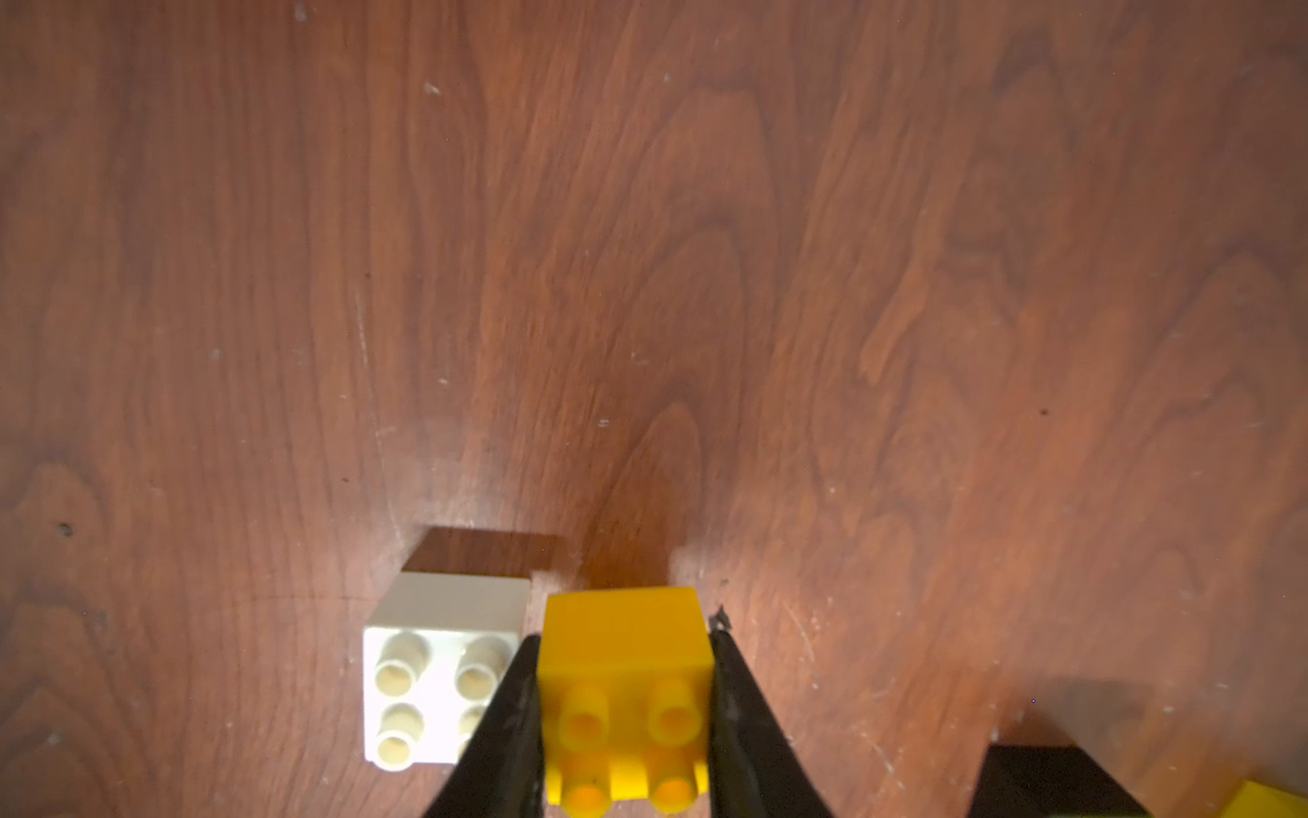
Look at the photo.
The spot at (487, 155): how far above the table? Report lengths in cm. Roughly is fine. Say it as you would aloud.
zero centimetres

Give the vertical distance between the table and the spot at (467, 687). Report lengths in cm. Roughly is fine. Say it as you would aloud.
two centimetres

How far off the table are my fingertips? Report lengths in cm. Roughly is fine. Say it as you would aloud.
two centimetres

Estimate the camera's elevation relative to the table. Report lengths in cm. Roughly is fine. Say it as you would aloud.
ten centimetres

